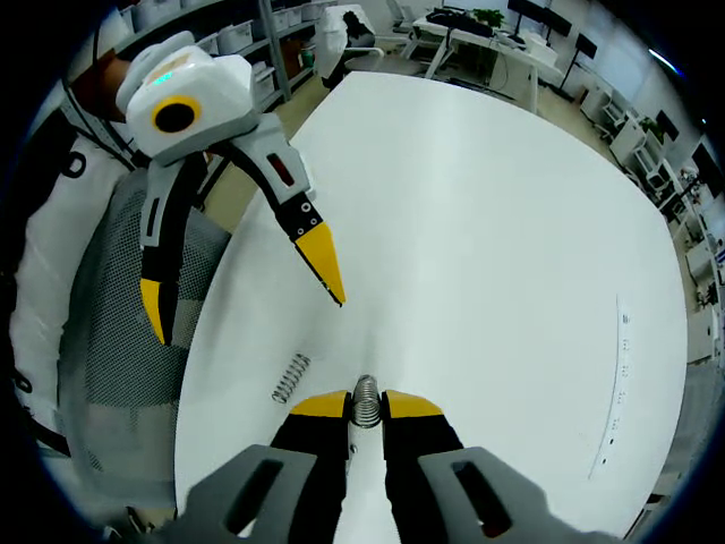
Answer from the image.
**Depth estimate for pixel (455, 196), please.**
11 in or so.

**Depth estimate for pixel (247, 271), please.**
10 in or so.

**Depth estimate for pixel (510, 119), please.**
14 in or so.

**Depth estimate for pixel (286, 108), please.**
63 in or so.

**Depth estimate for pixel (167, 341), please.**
5 in or so.

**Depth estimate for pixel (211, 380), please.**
8 in or so.

